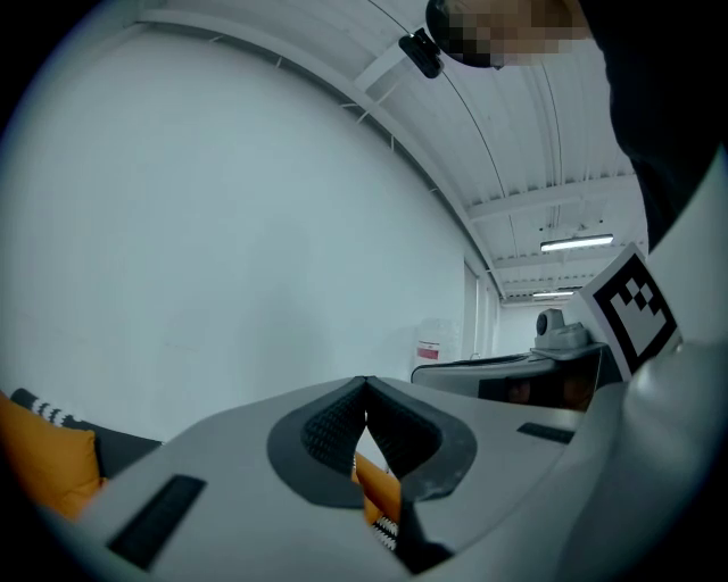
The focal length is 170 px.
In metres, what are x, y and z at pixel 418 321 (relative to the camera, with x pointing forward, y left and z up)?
(1.224, -0.395, -0.207)

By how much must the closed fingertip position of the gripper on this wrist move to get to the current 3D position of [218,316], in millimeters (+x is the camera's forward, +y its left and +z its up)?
(366, 499, -26)

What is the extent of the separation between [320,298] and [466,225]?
2137 mm

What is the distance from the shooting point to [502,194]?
5.010ft

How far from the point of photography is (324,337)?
28.94 inches

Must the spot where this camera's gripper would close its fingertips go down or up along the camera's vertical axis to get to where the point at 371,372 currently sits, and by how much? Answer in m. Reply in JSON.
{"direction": "down", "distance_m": 0.384}

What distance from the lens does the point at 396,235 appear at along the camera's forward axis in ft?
3.745

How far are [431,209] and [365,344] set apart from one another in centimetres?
149.0

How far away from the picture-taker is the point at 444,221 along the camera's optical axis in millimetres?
1775

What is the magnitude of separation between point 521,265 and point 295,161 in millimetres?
3737

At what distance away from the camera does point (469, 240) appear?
2.309 metres

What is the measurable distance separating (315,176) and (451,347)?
1234mm

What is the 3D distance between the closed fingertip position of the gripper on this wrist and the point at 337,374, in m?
0.738

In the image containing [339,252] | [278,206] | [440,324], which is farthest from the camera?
[440,324]

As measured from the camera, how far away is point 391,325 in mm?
1032

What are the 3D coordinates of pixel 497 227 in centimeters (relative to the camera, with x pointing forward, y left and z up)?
(207.5, -196.9, 96.7)

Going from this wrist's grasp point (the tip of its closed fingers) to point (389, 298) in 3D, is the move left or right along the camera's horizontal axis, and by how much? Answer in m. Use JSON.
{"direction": "right", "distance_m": 0.145}

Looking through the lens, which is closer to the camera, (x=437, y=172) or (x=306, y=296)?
(x=306, y=296)

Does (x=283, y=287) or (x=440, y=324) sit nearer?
(x=283, y=287)

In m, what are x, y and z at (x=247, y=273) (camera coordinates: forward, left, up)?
(0.552, 0.425, 0.072)

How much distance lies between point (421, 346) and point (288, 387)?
807mm

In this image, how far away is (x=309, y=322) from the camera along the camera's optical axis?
2.288ft

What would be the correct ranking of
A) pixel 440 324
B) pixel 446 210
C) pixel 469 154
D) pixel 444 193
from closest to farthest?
pixel 440 324, pixel 469 154, pixel 444 193, pixel 446 210

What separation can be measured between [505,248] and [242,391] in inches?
147.67

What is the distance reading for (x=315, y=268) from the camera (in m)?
0.738

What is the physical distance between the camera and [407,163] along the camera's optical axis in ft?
4.575

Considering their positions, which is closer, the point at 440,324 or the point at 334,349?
the point at 334,349
